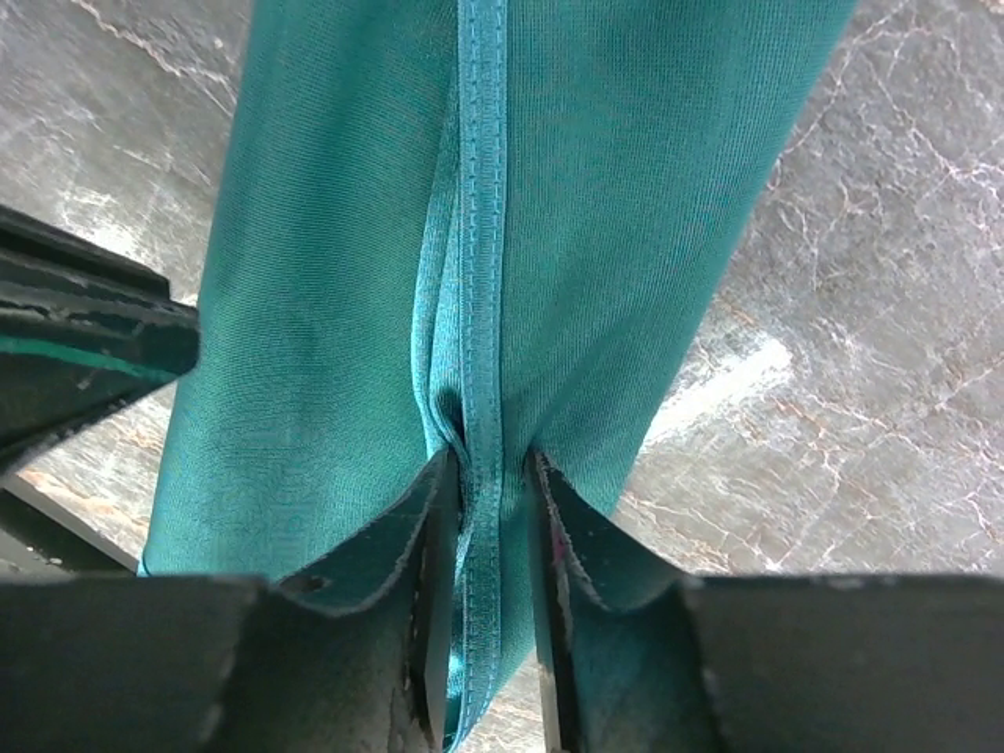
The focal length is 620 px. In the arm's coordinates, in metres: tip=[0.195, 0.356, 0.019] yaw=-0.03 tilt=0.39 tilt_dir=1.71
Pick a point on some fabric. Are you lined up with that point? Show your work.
Fabric: pixel (487, 200)
Where the gripper would land: (491, 463)
Offset right in the picture ≈ -0.001 m
Offset up in the picture ≈ 0.063 m
Picture right, in the arm's axes = (cos(yaw), sin(yaw)) = (cos(-0.03), sin(-0.03)) = (1.000, -0.030)
Picture up, in the arm's axes = (-sin(yaw), cos(yaw)) = (0.030, 1.000)
Move = offset right * picture right + offset up * picture up = -0.001 * (1.000, -0.030) + 0.063 * (0.030, 1.000) = (0.001, 0.063) m
Target = tip + move = (0.195, 0.356) + (0.001, 0.063) = (0.196, 0.419) m
Length of the move = sqrt(0.001^2 + 0.063^2) = 0.063 m
Lined up (within 0.02 m)? 0.063 >= 0.02, so no
